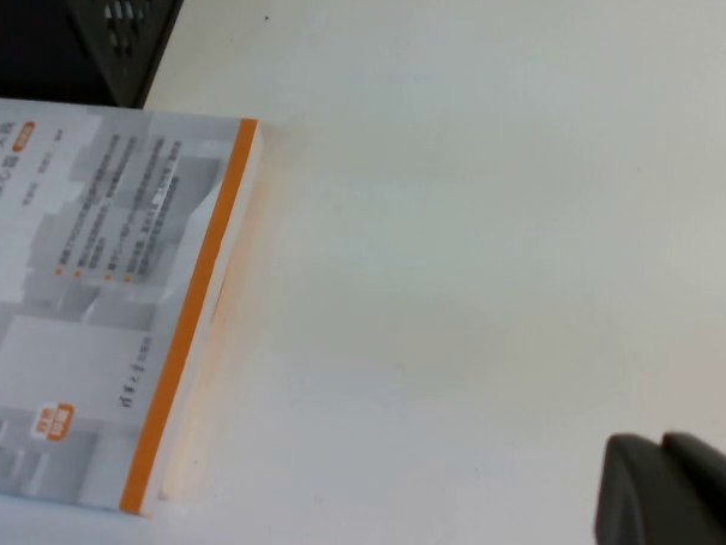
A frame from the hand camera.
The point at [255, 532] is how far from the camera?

282 millimeters

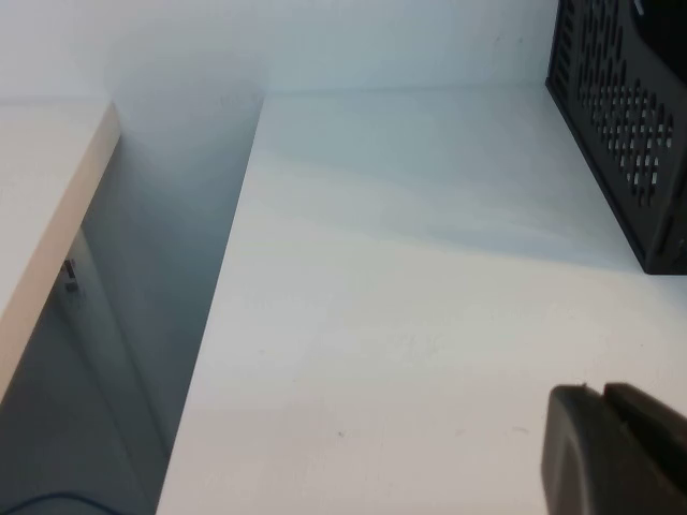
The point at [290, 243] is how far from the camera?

419 millimeters

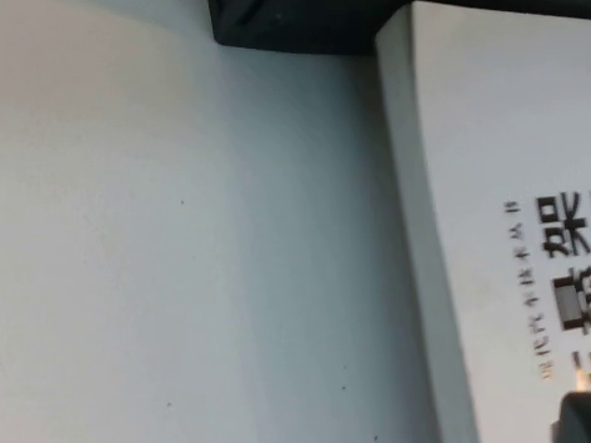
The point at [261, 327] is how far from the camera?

276 millimeters

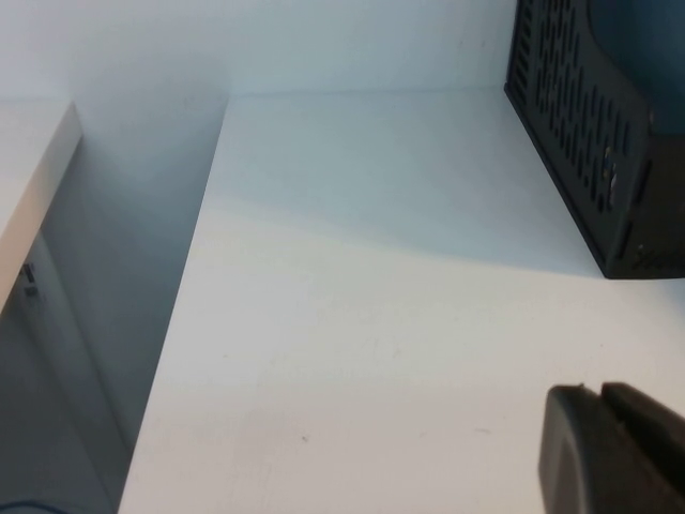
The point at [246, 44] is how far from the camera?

557 millimeters

